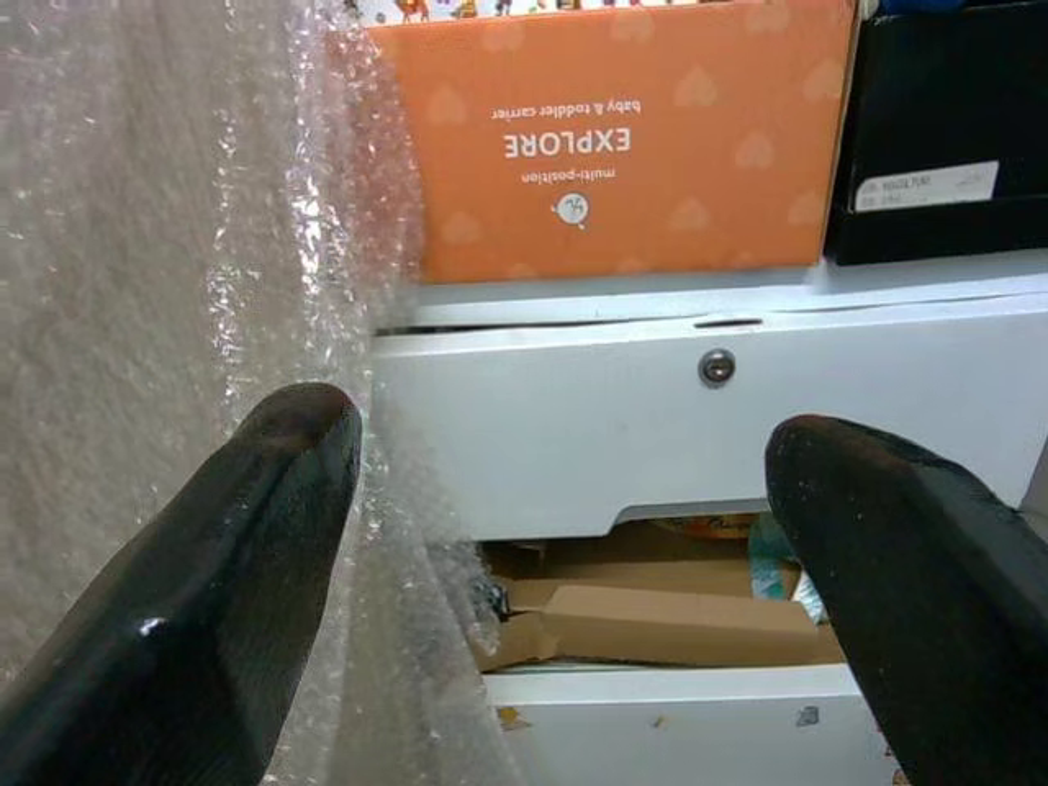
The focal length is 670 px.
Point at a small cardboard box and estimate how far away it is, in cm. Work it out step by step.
Position in the image: (616, 140)
Edge pixels: (416, 151), (838, 129)
Size in pixels = √((838 − 416)² + (151 − 129)²) = 423 px
Actual size ≈ 21.9 cm
Distance = focal length × actual size / size in pixels = 670 × 21.9 / 423 = 34.7 cm
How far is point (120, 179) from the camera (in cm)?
18.0
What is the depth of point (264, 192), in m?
0.245
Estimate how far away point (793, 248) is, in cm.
37.5
